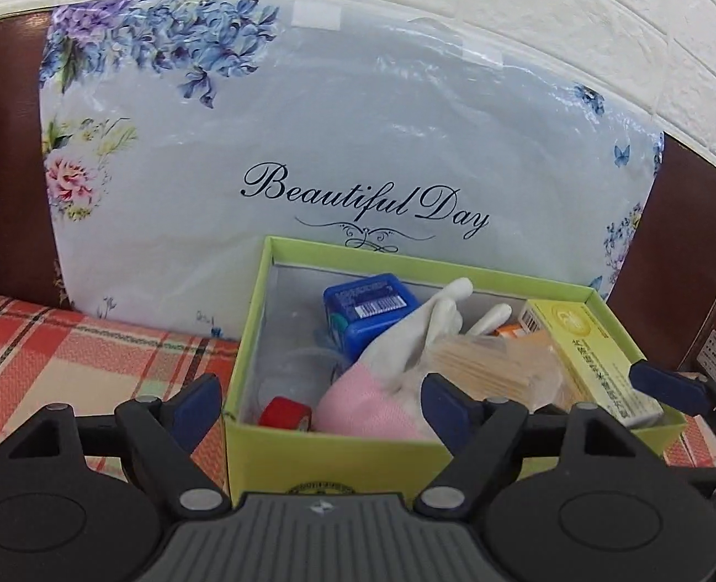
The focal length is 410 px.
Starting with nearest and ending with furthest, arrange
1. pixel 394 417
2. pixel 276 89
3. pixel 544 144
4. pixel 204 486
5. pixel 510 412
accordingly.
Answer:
1. pixel 204 486
2. pixel 510 412
3. pixel 394 417
4. pixel 276 89
5. pixel 544 144

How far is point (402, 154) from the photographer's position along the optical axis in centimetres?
25.2

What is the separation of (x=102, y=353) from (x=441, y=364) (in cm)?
23.9

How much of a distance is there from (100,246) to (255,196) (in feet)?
0.43

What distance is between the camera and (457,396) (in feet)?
0.39

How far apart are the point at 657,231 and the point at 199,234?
389 millimetres

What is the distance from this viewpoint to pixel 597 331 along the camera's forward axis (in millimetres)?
268

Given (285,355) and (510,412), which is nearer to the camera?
(510,412)

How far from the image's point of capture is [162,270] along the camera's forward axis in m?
0.28

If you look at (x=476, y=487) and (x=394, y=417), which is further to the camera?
(x=394, y=417)

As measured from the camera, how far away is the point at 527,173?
26.4 cm

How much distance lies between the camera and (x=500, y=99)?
0.24 meters

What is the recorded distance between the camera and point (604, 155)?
0.853ft

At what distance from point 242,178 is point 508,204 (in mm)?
184

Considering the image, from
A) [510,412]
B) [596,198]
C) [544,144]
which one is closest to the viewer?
[510,412]

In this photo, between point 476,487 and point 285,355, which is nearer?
point 476,487

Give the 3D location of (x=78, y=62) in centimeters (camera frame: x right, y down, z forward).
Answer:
(-18.0, -15.1, 19.1)

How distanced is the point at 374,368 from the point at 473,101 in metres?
0.18

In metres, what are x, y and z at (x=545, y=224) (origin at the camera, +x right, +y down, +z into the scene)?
(0.144, -0.049, 0.287)

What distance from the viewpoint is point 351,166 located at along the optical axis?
253 mm

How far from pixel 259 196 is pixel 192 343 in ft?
0.42

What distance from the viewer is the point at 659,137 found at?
0.26 meters

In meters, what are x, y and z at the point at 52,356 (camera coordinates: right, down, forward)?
(-0.226, 0.052, 0.242)
